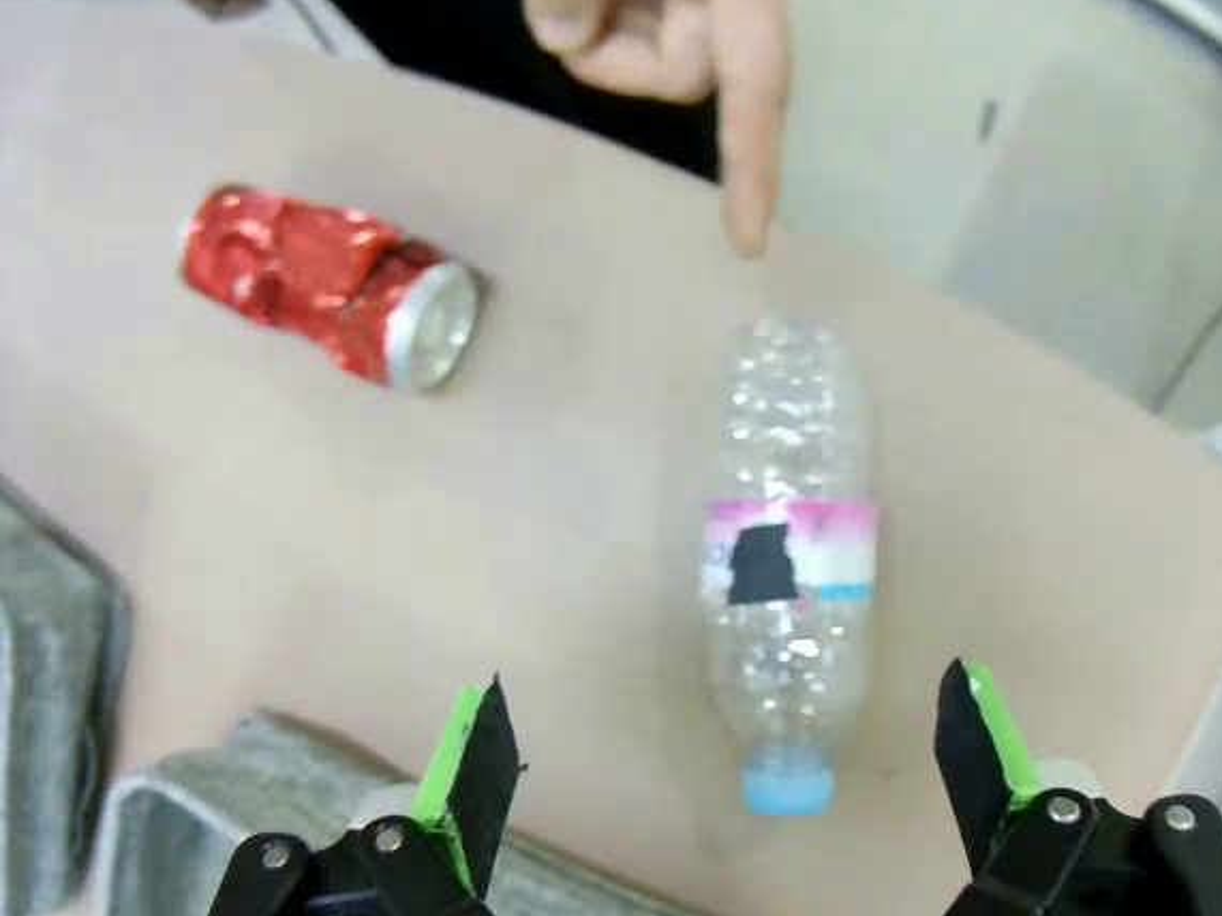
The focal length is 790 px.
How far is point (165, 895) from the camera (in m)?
0.265
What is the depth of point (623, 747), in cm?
29.5
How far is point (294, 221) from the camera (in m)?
0.264
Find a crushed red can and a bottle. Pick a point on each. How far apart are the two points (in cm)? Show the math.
Crushed red can: pixel (339, 279), depth: about 26.2 cm
Bottle: pixel (792, 516), depth: about 24.8 cm
Difference across the image: about 18.2 cm
Depth difference = 26.2 - 24.8 = 1.4 cm
Distance = sqrt(difference across the image^2 + depth difference^2) = sqrt(18.2^2 + 1.4^2) = 18.3 cm
